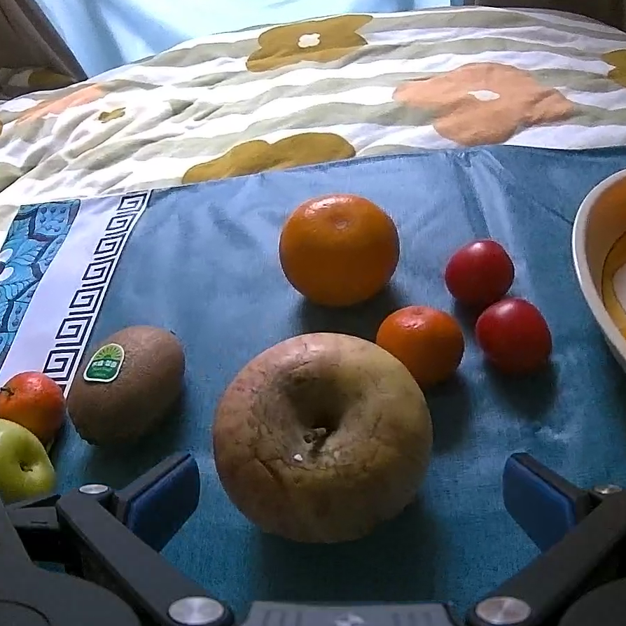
**Question:** Which is the closer of the two, the blue cloth at (198, 267) or the brown apple at (323, 431)? Tell me briefly.
**Answer:** Should be the brown apple.

**Question:** Would you mind estimating how wide the brown apple at (323, 431) is? No need to be exact. Tell me briefly.
**Answer:** Looks like 69 mm.

**Question:** dist the cream bowl at (603, 220) to the blue cloth at (198, 267)? No need to be exact. Tell me briefly.
**Answer:** ~228 mm

**Question:** How far into the scene is the cream bowl at (603, 220), counting from the camera? No need to be exact. Tell me briefly.
**Answer:** The camera is 245 mm from the cream bowl at (603, 220).

